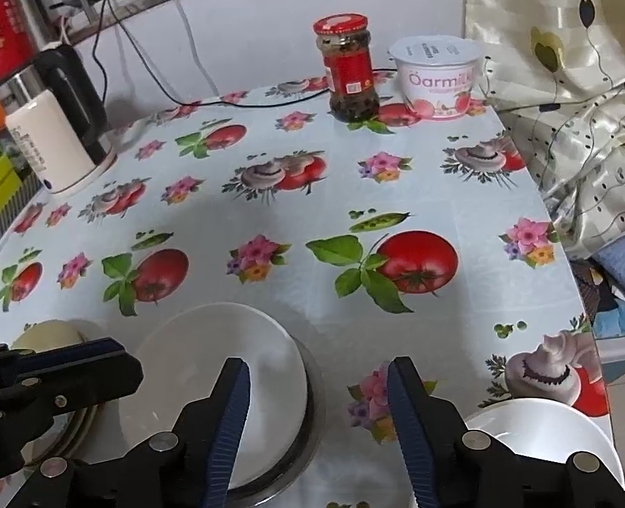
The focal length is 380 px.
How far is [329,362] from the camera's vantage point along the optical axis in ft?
0.865

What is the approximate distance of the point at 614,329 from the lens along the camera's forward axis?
0.503 meters

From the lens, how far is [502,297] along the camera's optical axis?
0.869 ft

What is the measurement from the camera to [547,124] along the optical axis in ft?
1.528

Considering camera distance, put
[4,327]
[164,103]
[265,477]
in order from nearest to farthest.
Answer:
[265,477], [4,327], [164,103]

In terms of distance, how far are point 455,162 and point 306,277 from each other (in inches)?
8.18

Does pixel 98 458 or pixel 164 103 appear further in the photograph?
pixel 164 103

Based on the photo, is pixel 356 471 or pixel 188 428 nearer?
pixel 188 428

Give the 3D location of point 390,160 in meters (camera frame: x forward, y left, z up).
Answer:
(0.406, -0.085, 0.103)

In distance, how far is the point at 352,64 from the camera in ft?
1.364

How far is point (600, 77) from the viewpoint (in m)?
0.386

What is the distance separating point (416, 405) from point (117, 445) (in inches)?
10.47

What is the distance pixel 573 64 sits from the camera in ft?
1.313

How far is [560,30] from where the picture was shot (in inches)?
14.93

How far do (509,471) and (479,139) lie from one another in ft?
1.363

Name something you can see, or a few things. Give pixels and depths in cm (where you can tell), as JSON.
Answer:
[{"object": "yoghurt tub", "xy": [437, 77], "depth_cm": 39.6}, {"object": "red-lidded jar", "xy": [347, 67], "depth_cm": 41.8}, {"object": "curtain", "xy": [608, 33]}, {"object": "kettle", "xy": [53, 145], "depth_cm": 47.9}]

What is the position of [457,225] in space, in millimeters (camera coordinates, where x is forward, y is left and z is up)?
(323, -129, 26)
